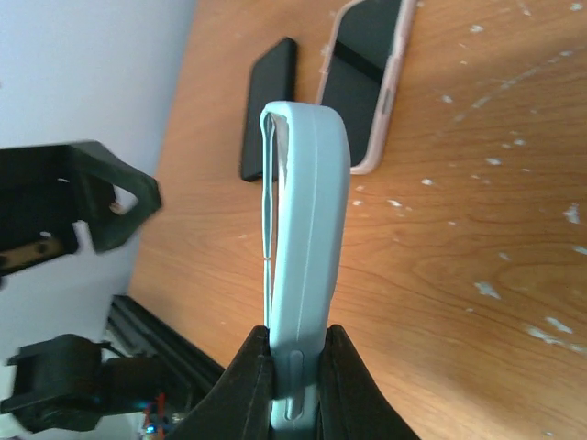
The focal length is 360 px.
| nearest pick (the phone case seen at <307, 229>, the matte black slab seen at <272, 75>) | phone case |
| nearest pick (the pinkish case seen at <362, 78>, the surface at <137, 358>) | pinkish case seen at <362, 78> |
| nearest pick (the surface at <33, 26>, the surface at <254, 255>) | surface at <254, 255> |
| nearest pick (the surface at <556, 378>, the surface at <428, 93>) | surface at <556, 378> |
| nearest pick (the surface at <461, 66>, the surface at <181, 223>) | surface at <461, 66> |
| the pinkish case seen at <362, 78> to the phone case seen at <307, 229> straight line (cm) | 24.5 |
